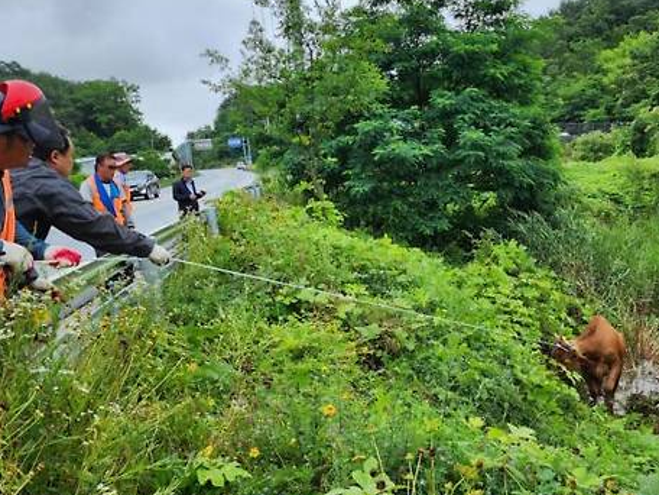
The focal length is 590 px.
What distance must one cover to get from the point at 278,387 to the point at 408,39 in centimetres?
990

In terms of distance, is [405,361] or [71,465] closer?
[71,465]

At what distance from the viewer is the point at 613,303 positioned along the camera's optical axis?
808cm

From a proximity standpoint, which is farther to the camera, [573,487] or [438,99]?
[438,99]

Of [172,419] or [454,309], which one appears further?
[454,309]

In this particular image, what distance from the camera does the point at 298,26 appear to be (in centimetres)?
1012

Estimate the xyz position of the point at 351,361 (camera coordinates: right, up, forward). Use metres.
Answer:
(0.15, -0.72, 3.78)

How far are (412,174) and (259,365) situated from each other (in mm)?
7769

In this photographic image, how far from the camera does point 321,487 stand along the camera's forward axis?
231 cm

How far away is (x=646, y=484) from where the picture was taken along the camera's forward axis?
2086 millimetres

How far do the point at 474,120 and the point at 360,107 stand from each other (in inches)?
82.4

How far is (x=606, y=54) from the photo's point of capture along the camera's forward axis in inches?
2229

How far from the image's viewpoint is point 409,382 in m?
3.85

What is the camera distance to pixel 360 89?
973cm

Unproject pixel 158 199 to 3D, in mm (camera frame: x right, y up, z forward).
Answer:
(-9169, 2618, 32911)

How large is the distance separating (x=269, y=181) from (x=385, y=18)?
3893 millimetres

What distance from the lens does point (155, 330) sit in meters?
2.93

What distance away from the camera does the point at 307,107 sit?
994cm

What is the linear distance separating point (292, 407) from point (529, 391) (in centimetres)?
206

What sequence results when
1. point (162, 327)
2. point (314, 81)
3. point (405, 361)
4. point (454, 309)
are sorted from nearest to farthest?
1. point (162, 327)
2. point (405, 361)
3. point (454, 309)
4. point (314, 81)

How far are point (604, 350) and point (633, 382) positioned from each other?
1.42 metres

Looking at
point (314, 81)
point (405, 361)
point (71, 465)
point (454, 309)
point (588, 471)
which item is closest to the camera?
point (71, 465)

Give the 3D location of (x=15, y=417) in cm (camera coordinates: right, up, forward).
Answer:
(-94, -51, 187)
